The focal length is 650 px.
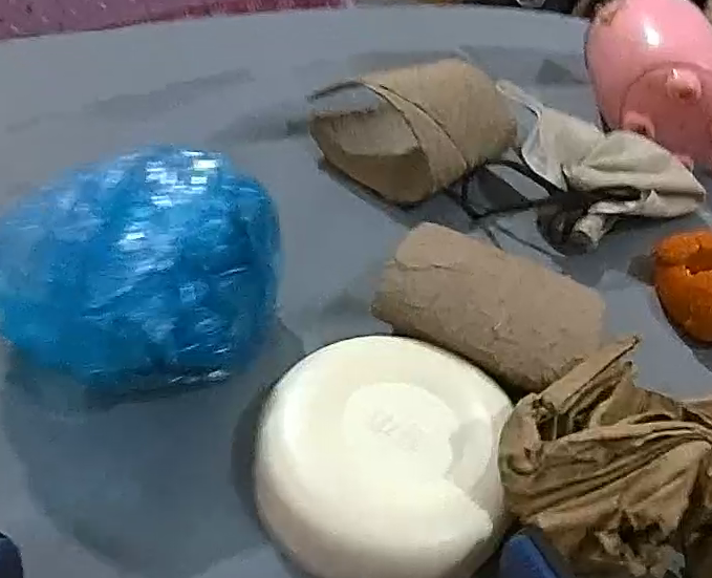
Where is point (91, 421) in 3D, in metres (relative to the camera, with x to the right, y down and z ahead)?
(-0.062, 0.031, 0.142)

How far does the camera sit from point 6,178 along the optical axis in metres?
0.21

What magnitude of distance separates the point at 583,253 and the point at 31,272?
17.8 centimetres

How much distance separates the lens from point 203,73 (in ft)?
0.91

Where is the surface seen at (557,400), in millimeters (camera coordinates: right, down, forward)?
(40, 21, 122)

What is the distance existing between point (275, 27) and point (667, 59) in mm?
201

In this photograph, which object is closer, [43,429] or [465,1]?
[43,429]

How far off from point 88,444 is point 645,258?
0.20m

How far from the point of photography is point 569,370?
13.1 centimetres

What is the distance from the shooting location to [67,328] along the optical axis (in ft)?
0.40

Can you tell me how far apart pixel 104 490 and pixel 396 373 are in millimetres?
70

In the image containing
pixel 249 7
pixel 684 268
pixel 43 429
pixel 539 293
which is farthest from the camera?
pixel 249 7

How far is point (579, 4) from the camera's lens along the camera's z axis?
1.96m

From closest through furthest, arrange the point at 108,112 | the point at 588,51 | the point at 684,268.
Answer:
1. the point at 684,268
2. the point at 108,112
3. the point at 588,51

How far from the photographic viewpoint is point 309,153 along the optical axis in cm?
24.5

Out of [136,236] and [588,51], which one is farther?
[588,51]

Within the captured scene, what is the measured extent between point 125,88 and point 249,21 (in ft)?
0.35

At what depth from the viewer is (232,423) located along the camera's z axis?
148 millimetres

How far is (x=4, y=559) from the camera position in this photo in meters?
0.10

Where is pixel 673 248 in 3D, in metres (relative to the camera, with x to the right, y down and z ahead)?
(0.108, -0.016, 0.202)

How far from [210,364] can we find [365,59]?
0.671ft

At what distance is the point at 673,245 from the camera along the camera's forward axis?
0.20 metres

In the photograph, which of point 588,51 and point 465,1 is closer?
point 588,51
